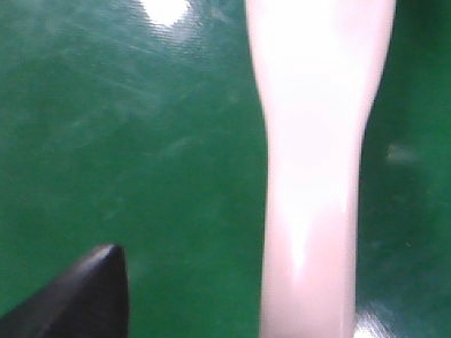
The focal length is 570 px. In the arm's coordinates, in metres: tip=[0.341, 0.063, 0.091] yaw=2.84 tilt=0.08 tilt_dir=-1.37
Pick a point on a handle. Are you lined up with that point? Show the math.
Handle: pixel (310, 168)
Going straight down, the gripper lands at: (298, 238)
Offset right in the picture ≈ 0.002 m
Offset up in the picture ≈ 0.016 m
Picture right, in the arm's axes = (cos(yaw), sin(yaw)) = (cos(2.84), sin(2.84)) = (-0.955, 0.297)
Picture up, in the arm's axes = (-sin(yaw), cos(yaw)) = (-0.297, -0.955)
Move = offset right × picture right + offset up × picture up = 0.002 × (-0.955, 0.297) + 0.016 × (-0.297, -0.955) = (-0.007, -0.015) m
New position = tip + move = (0.341, 0.063) + (-0.007, -0.015) = (0.334, 0.048) m
Distance to move = √((-0.007)² + (-0.015)²) = 0.017 m
Lined up (within 0.02 m)? 0.017 < 0.02, so yes
